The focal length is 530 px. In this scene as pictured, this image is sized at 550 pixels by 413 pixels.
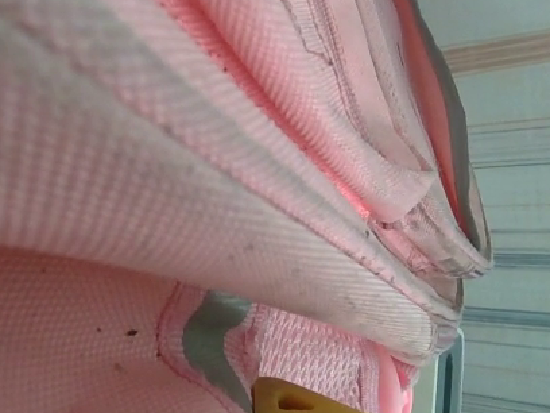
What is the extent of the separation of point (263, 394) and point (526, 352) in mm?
630

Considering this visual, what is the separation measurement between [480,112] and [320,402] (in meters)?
0.562

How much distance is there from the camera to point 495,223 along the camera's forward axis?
1.985ft

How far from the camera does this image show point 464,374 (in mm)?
666

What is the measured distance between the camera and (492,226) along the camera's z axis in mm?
607

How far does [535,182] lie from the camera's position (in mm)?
576

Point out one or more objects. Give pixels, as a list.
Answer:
- grey reflective strip [213,348]

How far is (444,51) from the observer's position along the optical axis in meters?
0.586

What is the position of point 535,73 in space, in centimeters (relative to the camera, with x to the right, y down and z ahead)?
(26.4, -13.5, 55.0)

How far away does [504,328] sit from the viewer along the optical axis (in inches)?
24.73

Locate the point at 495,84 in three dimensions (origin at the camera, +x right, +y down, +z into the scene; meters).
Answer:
(0.232, -0.129, 0.571)

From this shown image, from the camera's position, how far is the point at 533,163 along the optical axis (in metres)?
0.572

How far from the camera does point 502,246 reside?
607 millimetres
